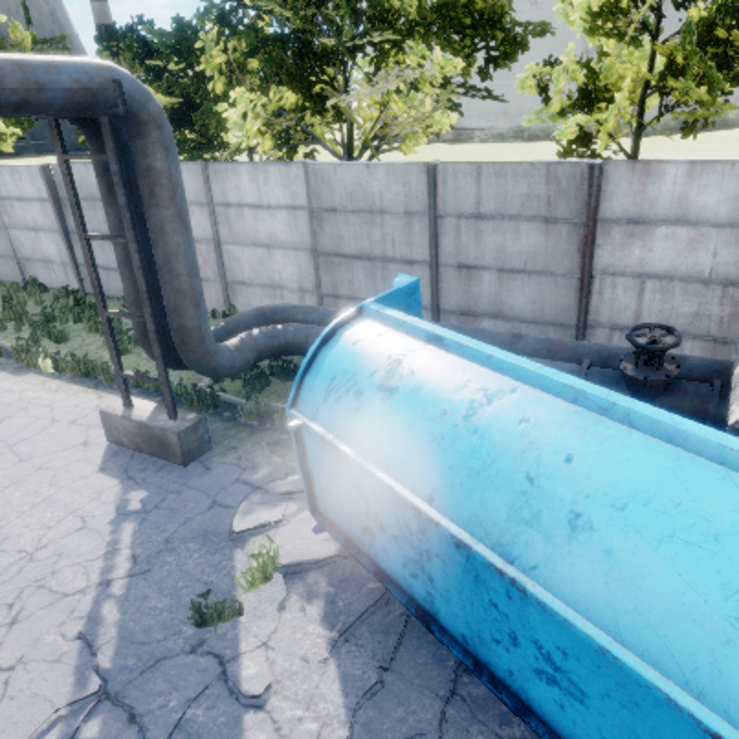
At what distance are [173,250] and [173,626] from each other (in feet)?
16.2

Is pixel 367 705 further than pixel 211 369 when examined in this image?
No

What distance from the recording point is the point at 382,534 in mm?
5255

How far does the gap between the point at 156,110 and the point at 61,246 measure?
38.3 ft

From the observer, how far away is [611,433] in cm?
385

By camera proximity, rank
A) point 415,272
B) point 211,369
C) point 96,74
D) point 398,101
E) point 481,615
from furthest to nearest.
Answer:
point 398,101 > point 415,272 > point 211,369 > point 96,74 > point 481,615

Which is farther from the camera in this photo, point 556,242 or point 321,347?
point 556,242

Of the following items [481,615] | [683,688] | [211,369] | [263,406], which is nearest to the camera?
[683,688]

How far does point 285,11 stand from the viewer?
12704mm

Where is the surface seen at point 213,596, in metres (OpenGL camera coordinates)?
(-1.67, -2.46, -6.29)

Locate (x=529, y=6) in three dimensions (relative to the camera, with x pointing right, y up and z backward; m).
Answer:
(17.24, 38.92, -64.07)

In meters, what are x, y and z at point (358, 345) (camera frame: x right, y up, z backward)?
(-0.10, 0.23, -5.76)

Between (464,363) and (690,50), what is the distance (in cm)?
1134

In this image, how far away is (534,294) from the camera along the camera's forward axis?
1087 centimetres

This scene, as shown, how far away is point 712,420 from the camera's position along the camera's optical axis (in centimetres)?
717

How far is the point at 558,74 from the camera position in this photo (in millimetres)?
13672

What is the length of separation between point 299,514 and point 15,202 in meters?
15.4

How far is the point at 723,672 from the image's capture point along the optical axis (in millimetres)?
2738

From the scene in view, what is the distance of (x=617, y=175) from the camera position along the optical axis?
374 inches

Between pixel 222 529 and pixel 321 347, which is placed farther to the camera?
pixel 222 529

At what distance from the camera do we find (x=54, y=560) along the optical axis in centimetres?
704

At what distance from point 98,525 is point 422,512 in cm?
522

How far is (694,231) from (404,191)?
16.7 feet
